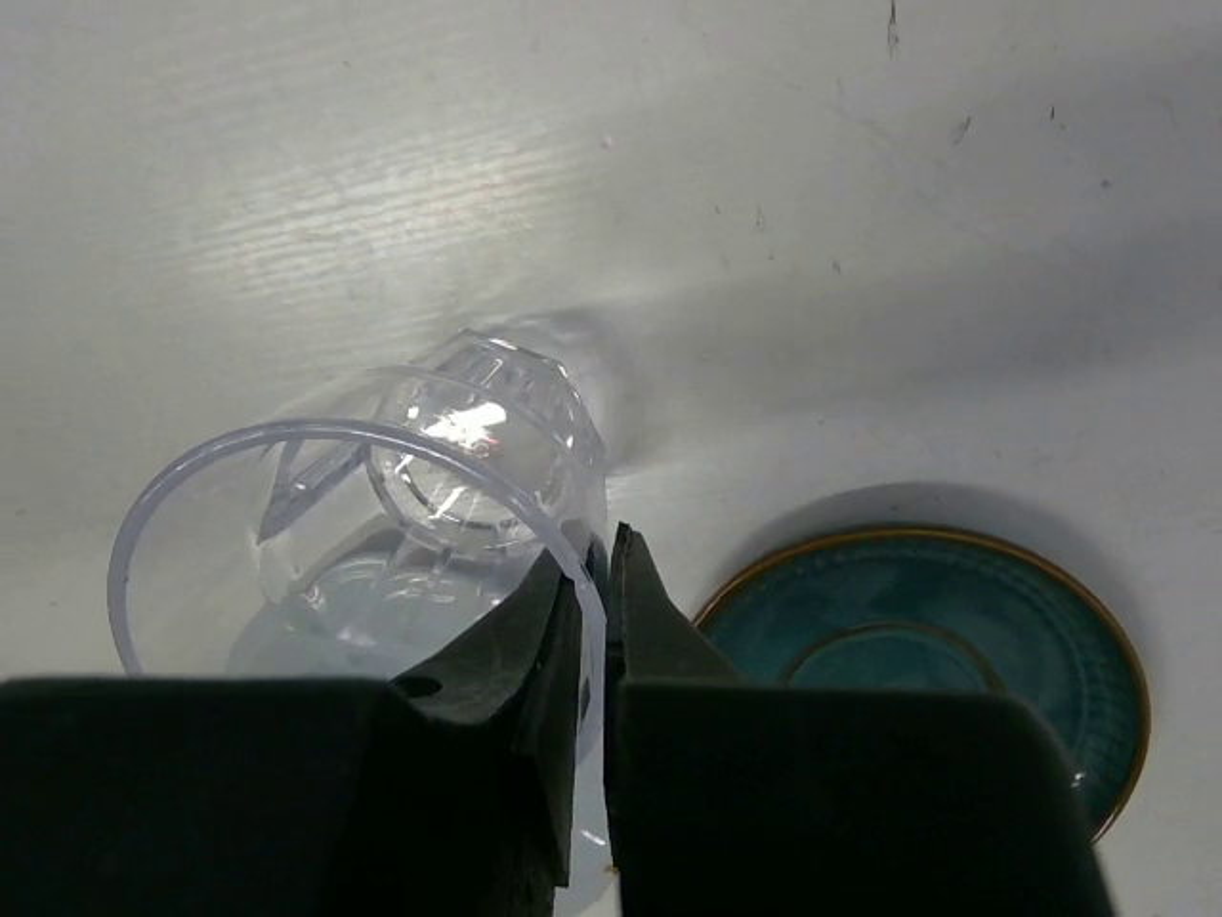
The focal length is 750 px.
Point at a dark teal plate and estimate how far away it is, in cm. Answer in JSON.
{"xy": [892, 610], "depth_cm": 21.4}
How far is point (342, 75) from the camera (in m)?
0.19
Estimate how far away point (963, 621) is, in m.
0.21
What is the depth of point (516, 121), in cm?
18.9
